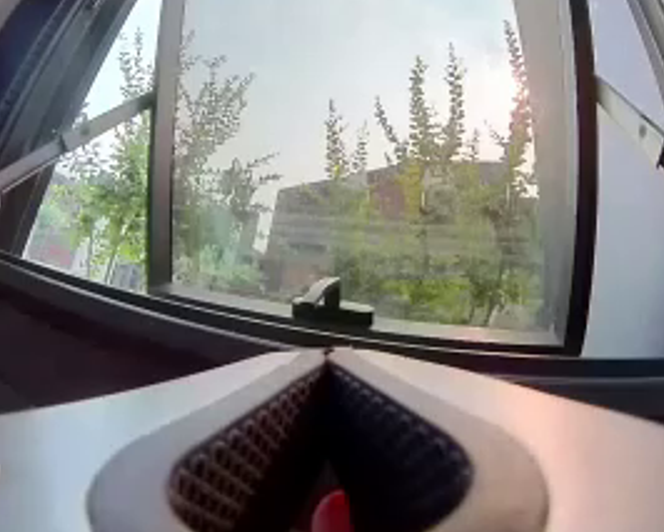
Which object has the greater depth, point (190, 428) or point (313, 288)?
point (313, 288)
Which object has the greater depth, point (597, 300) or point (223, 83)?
point (223, 83)
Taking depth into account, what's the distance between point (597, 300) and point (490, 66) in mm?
348
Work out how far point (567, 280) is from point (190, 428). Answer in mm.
500
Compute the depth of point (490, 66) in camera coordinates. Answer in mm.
457
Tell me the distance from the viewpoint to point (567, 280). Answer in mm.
454
